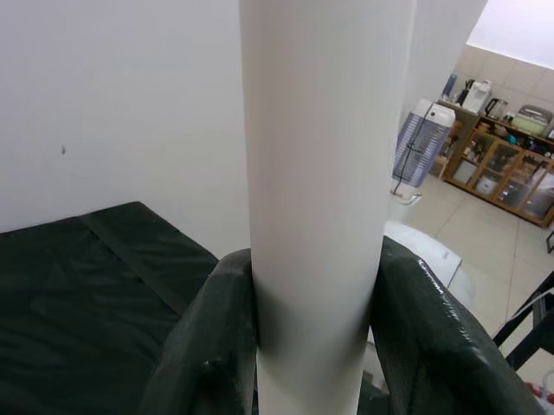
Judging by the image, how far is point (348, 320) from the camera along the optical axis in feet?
0.250

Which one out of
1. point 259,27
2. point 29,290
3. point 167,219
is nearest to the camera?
point 259,27

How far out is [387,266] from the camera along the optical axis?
0.076 meters

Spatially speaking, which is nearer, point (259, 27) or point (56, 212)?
point (259, 27)

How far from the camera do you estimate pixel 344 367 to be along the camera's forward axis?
0.270ft

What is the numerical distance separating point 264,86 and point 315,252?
0.106 feet

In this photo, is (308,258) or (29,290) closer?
(308,258)

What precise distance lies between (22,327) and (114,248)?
0.530ft

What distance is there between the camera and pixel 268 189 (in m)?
0.068

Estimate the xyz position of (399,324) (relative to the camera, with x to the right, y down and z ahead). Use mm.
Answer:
(22, 23, 67)

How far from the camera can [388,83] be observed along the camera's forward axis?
0.204 ft

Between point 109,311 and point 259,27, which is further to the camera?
point 109,311

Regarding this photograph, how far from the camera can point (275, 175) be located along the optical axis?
6.6 cm

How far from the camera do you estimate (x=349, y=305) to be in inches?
2.93

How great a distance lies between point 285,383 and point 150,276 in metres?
0.443

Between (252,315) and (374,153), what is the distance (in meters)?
0.043

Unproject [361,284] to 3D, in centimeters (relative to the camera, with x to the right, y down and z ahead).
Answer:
(1.7, 1.7, 7.4)

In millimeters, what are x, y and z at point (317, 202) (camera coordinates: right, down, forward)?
(7, -1, 65)

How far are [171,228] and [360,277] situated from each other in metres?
0.544

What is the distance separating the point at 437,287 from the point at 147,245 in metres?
0.527

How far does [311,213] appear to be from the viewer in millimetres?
66

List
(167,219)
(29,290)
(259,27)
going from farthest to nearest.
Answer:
(167,219)
(29,290)
(259,27)

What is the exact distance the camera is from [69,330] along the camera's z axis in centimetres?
37.4
